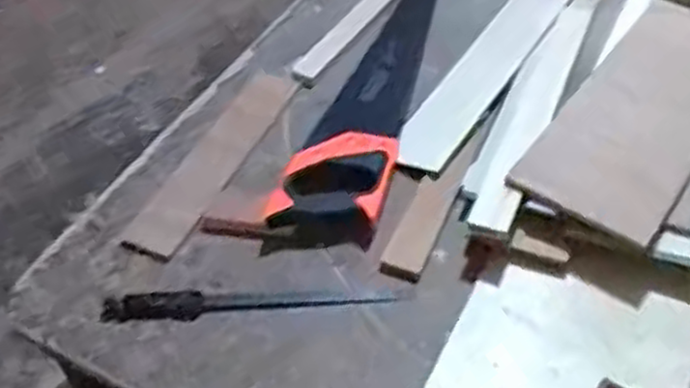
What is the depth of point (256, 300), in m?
0.767
